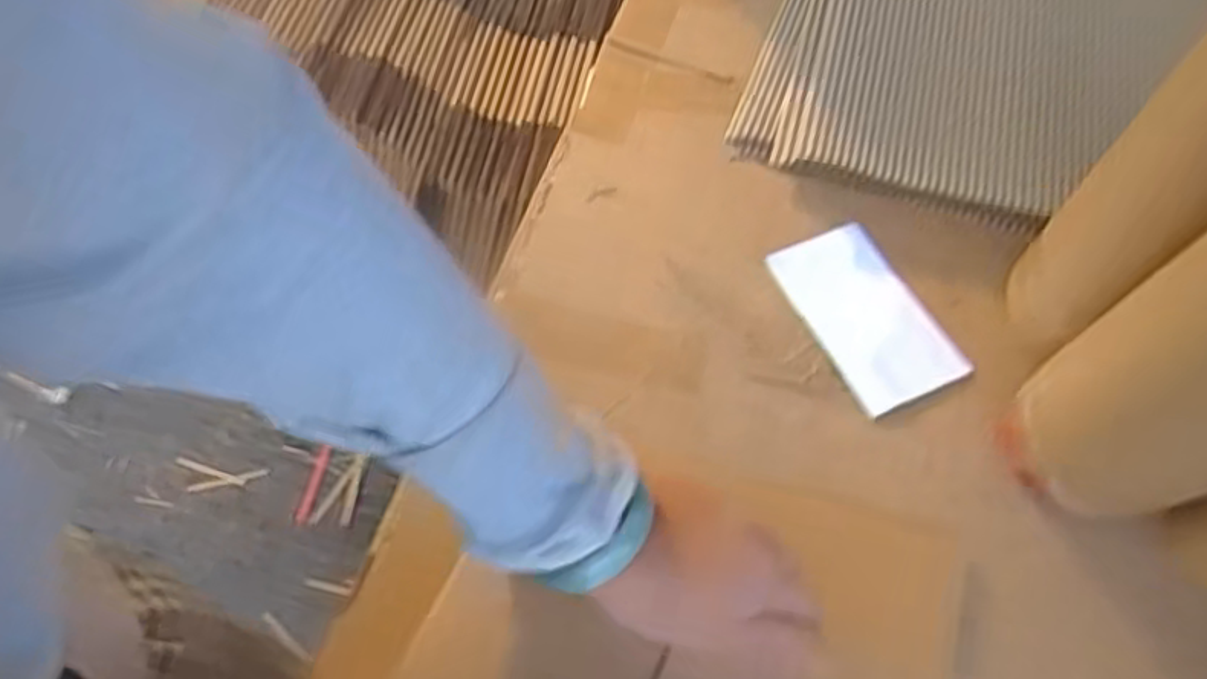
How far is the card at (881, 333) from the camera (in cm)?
62.4
